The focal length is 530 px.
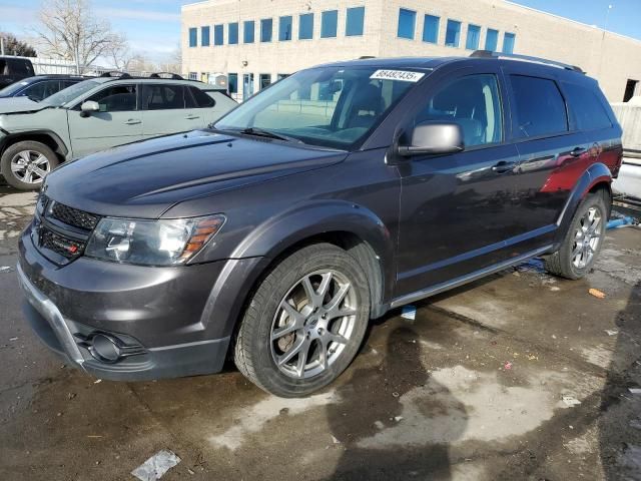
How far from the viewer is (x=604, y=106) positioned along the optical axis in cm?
515

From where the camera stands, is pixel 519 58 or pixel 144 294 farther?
pixel 519 58

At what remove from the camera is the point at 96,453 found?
2492 millimetres

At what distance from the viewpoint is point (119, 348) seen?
243cm

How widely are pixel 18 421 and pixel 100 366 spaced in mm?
650

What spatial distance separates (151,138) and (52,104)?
569 centimetres

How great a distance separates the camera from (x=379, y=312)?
10.7 ft

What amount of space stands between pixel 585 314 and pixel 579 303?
26cm

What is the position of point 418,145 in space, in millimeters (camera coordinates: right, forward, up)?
(558, 3053, 541)

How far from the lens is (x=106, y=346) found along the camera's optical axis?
8.05ft

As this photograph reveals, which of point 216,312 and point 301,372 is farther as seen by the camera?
point 301,372

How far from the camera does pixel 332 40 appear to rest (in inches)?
1480

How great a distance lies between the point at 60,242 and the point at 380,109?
1.94 meters

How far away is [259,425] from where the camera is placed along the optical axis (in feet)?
9.04

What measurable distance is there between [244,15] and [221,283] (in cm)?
4619

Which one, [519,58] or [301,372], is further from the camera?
[519,58]

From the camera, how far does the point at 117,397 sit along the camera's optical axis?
2.95 m

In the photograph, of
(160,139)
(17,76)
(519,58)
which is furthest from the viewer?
(17,76)

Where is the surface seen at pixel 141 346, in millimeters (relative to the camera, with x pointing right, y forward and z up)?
(-805, 2406, -476)

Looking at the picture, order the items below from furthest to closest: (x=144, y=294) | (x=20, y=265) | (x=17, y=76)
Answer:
1. (x=17, y=76)
2. (x=20, y=265)
3. (x=144, y=294)

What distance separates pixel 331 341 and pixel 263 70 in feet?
141

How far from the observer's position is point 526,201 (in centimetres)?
403

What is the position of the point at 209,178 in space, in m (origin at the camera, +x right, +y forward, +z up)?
(-0.54, 2.59, 0.30)
